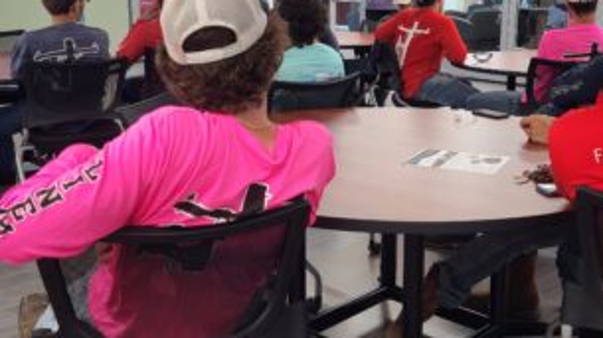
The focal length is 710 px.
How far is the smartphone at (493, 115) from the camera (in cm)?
260.4
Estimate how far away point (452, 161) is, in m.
1.962
